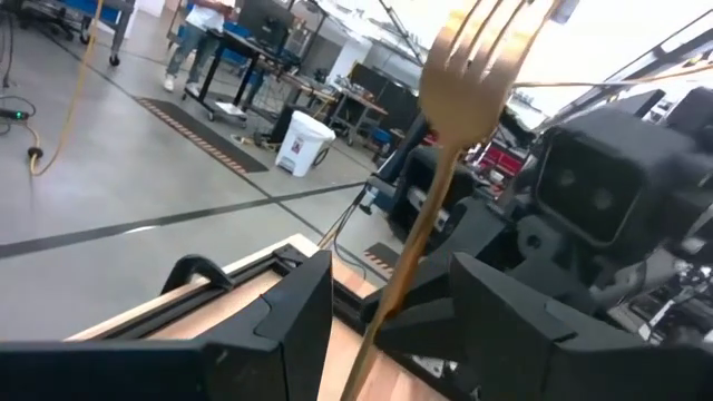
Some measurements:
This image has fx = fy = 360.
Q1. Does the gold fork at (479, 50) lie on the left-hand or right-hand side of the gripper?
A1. Right

